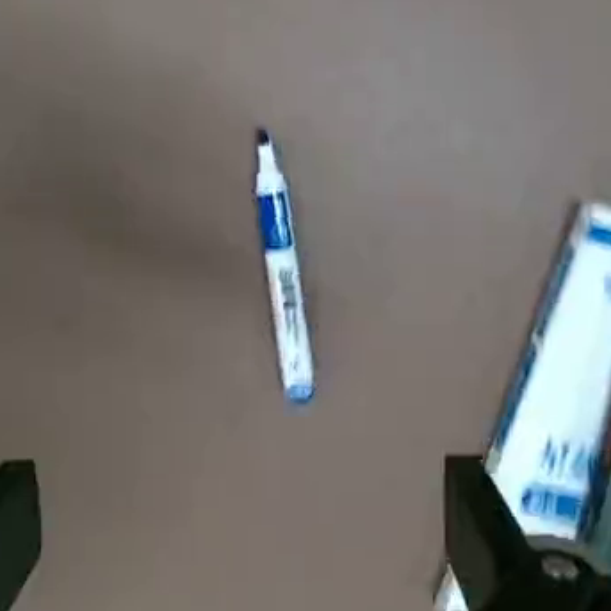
Is the marker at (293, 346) left or right of the robot hand?
=> right
Compute the distance along the gripper's forward axis from the finger tips to the marker. Measure in cm.
=> 18.2 centimetres
